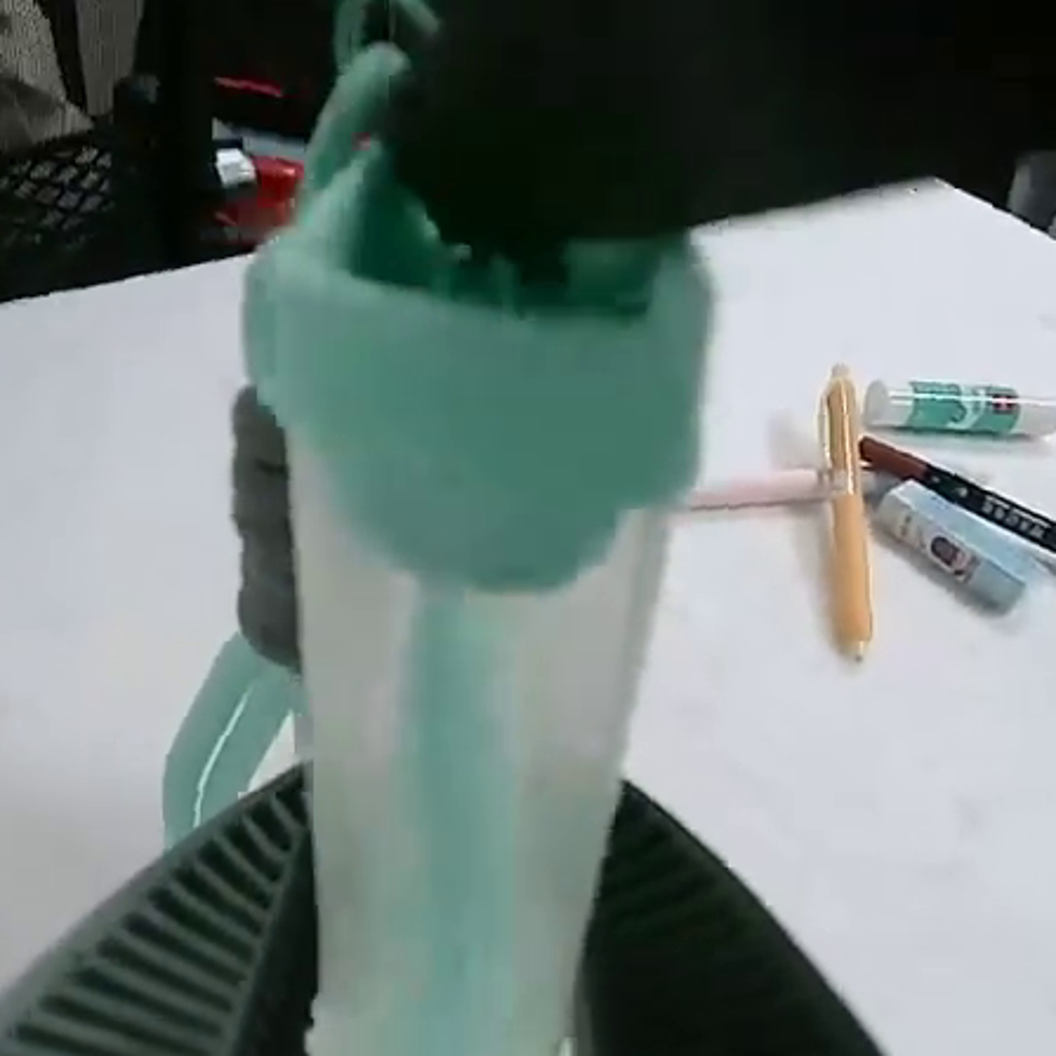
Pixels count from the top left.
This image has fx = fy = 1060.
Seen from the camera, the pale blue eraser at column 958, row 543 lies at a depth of 35.3 centimetres.
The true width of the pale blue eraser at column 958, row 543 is 2.2 centimetres.
